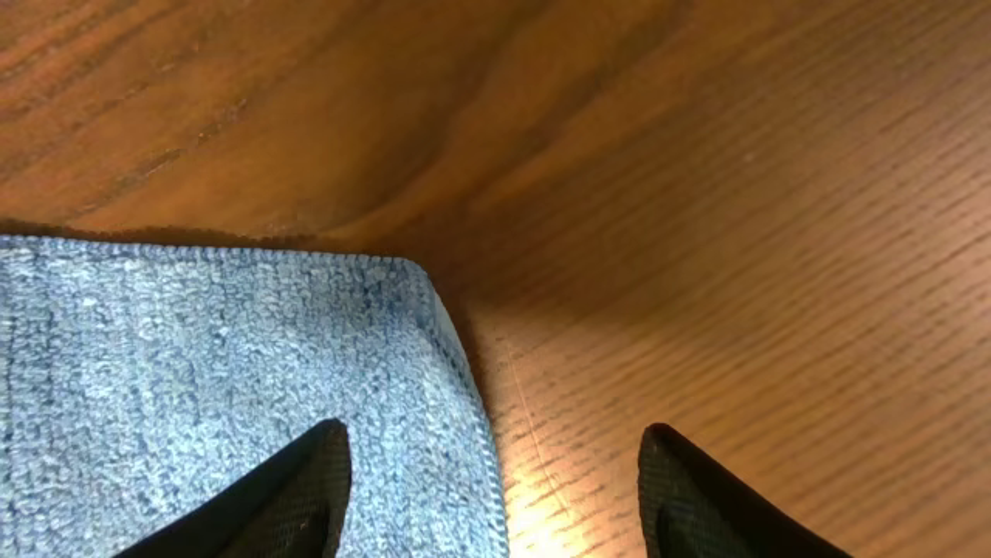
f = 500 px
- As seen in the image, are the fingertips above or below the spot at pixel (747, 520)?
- The fingertips appear above the spot at pixel (747, 520) in the image.
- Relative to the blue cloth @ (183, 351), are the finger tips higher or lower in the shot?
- In the shot, the finger tips appear lower than the blue cloth @ (183, 351).
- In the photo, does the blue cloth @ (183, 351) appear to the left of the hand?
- yep
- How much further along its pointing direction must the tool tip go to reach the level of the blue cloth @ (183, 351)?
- 33 mm along the approach axis.
